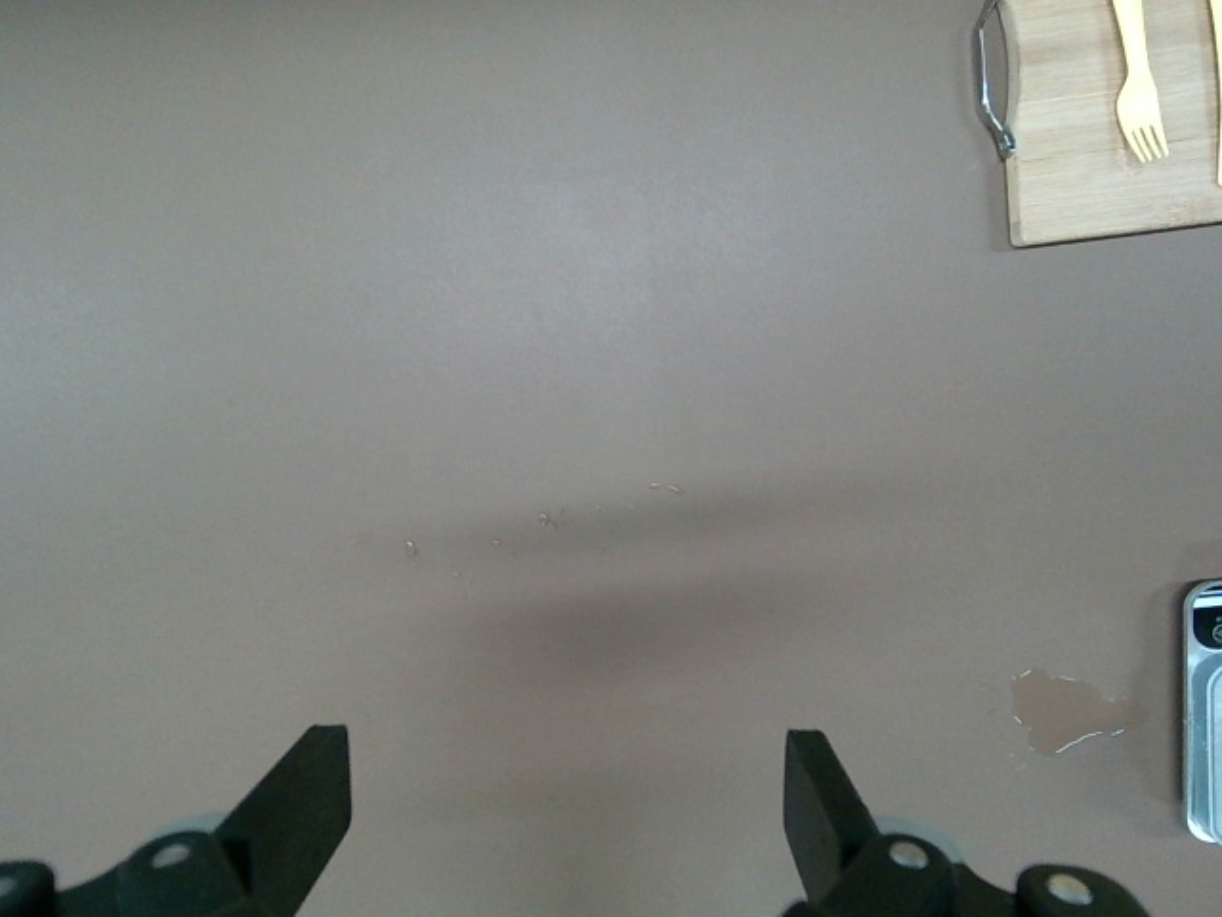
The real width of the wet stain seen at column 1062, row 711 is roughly 5.6cm.
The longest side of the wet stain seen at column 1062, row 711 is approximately 8.6cm.
